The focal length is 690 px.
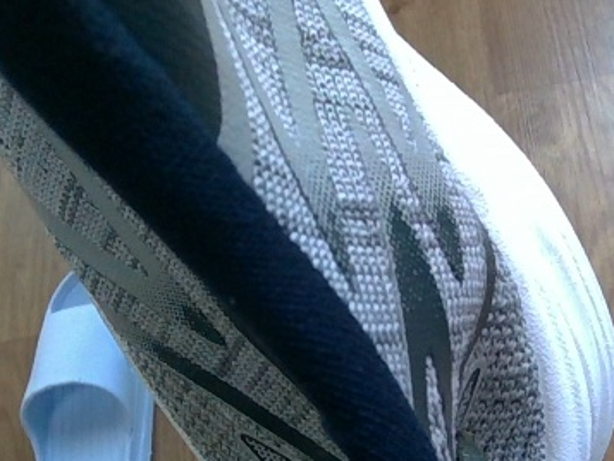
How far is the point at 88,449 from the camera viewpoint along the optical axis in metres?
0.529

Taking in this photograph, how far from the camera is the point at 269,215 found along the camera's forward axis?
6.7cm

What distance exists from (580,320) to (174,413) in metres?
0.077

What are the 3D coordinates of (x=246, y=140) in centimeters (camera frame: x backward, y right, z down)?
(-7.7, -0.6, -1.0)

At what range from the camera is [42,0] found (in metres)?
0.065

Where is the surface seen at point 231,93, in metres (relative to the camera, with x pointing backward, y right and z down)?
(-0.079, -0.008, -0.015)

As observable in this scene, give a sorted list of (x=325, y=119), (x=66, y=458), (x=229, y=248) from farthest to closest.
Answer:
(x=66, y=458), (x=325, y=119), (x=229, y=248)

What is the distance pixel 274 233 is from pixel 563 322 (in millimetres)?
74

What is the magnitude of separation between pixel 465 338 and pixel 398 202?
23 millimetres

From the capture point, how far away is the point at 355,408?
6.5cm

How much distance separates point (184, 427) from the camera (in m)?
0.122

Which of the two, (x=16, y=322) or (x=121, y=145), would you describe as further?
(x=16, y=322)

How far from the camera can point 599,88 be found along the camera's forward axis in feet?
1.770

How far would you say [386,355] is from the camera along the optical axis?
0.256 feet

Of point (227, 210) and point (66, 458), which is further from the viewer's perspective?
point (66, 458)

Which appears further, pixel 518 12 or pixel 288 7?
pixel 518 12

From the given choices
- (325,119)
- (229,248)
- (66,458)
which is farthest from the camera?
(66,458)

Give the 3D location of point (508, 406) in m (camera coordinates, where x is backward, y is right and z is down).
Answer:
(-0.109, 0.033, 0.029)

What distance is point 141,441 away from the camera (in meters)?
0.528

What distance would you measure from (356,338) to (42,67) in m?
0.038

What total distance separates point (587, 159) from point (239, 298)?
0.508 metres

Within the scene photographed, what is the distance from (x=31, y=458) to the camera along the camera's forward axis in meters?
0.569

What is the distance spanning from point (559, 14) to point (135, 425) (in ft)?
1.562
